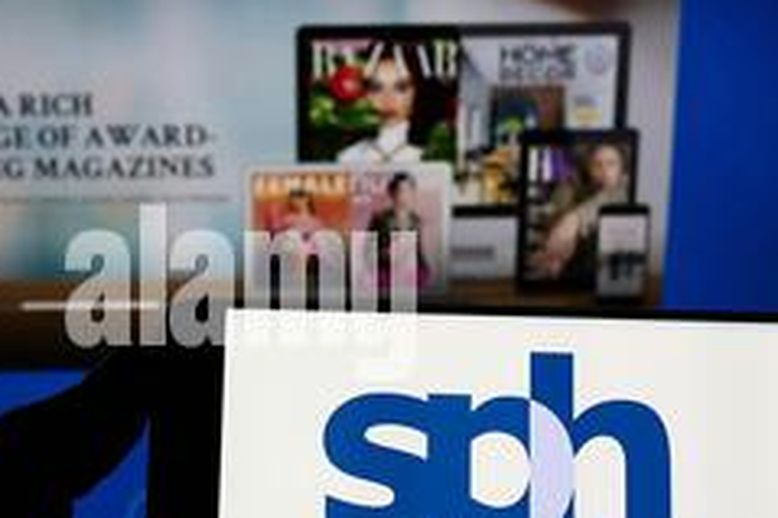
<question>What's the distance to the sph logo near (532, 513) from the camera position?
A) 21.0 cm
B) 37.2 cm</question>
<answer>B</answer>
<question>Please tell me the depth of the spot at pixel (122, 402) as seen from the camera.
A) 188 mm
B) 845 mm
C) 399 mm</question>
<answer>C</answer>
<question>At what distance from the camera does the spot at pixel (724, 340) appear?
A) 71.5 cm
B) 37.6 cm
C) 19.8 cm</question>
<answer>B</answer>
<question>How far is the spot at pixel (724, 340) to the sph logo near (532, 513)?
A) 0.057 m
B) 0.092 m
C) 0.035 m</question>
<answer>A</answer>
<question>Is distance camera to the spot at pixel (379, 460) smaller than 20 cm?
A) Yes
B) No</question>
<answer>B</answer>
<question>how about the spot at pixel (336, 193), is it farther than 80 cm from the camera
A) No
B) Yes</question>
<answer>A</answer>
